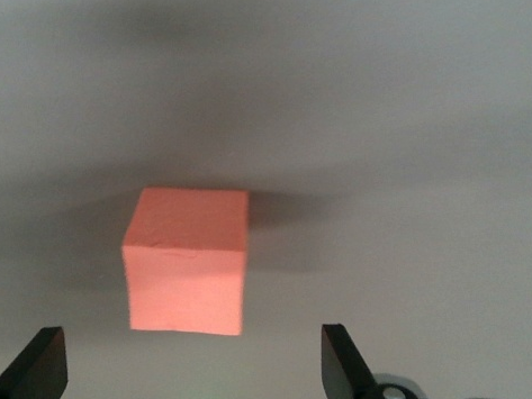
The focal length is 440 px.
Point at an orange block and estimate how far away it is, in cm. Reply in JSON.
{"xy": [187, 236], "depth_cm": 22.6}
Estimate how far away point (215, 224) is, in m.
0.23
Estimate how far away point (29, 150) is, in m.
0.25
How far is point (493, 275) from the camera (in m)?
0.28
